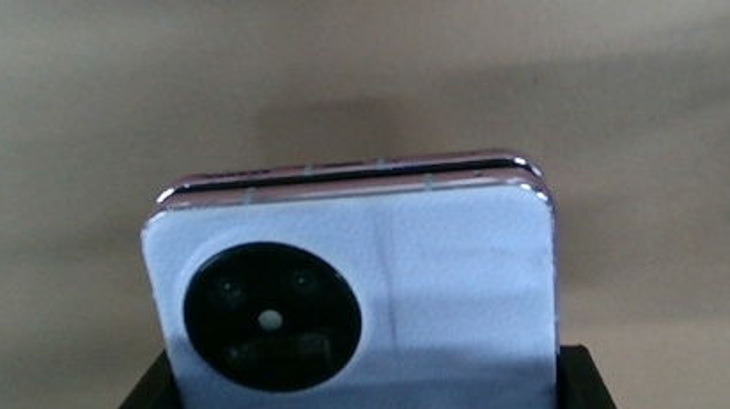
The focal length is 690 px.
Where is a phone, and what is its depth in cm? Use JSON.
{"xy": [357, 312], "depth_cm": 13.0}
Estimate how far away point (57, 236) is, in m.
0.217
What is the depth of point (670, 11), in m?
0.191
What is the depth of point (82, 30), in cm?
19.5
